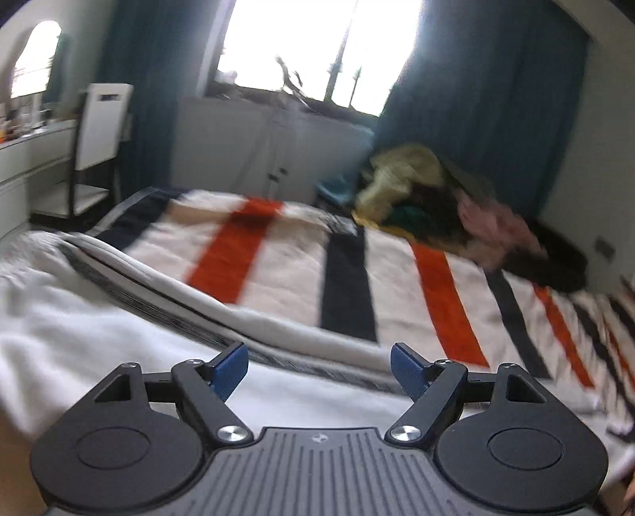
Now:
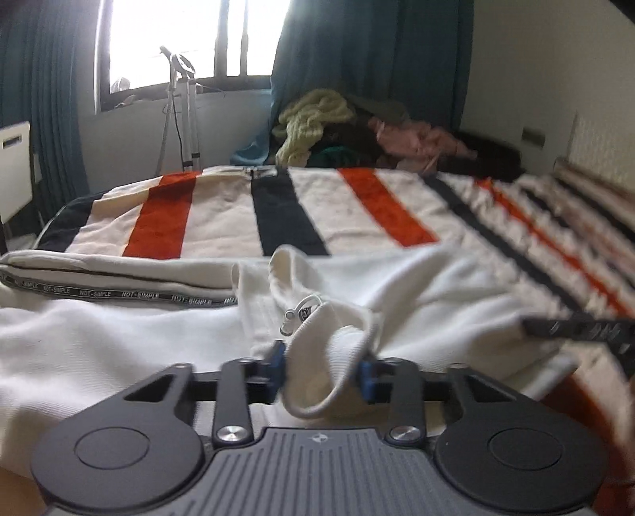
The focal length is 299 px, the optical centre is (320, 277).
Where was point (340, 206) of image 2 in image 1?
[402, 289]
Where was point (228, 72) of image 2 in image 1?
[336, 101]
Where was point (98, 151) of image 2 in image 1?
[190, 133]
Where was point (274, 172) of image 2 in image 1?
[353, 230]
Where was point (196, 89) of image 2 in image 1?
[300, 107]
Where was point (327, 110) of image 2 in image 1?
[419, 169]
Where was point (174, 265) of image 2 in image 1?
[238, 315]
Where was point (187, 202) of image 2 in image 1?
[262, 237]
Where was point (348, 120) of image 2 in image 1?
[436, 186]
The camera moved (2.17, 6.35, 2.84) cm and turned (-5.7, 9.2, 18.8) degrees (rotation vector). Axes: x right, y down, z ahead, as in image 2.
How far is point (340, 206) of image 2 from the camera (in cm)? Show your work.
Match in image 1: (402, 289)
Lens distortion: small
Corrected for the turn = (402, 289) rotated by (5.7, -9.2, -18.8) degrees = (348, 241)
Disparity in y = 241 - 206 = 35 px
Pixels from centre = 241 - 277 = -36 px
Depth = (focal length * move down - pixels from centre * move ahead) / disparity = (299 * 6.35 - (-36) * 2.84) / 35 = (1898.65 - (-102.24)) / 35 = 2000.89 / 35 = 57.2 cm
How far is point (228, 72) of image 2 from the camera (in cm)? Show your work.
Match in image 1: (336, 101)
Lens distortion: too large to triangulate
Depth by eye: about 141.2 cm
